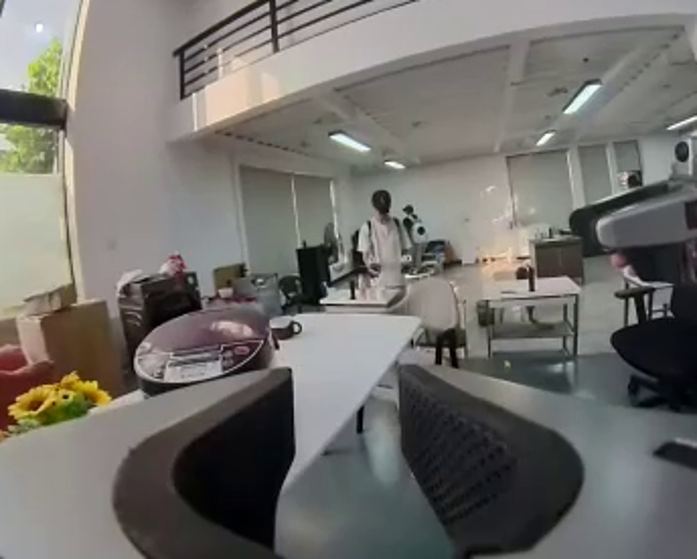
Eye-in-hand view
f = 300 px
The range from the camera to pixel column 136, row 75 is 263.7 cm.
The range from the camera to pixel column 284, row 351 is 103.9 cm.
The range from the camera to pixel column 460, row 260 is 553.4 cm.
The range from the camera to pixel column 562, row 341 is 243.1 cm.
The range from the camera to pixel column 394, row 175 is 558.7 cm.
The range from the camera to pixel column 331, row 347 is 103.4 cm.
